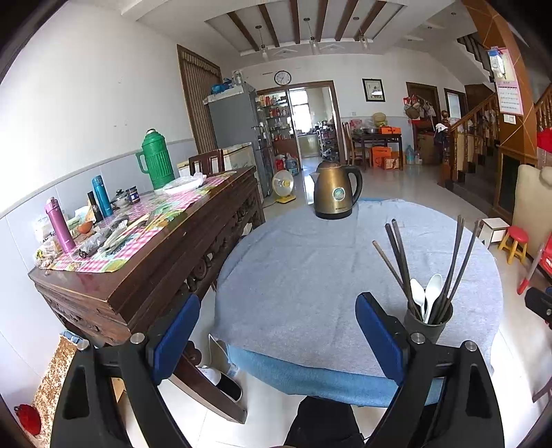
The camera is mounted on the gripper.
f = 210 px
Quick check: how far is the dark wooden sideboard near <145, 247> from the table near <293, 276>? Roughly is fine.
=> Around 37 centimeters
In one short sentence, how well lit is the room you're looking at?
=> The room is brightly lit, with the white walls and floor looking very light.
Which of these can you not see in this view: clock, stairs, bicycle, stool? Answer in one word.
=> Bicycle
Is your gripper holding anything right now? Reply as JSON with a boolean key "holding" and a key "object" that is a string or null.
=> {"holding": false, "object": null}
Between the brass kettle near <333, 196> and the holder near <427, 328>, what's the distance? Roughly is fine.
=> Around 60 centimeters
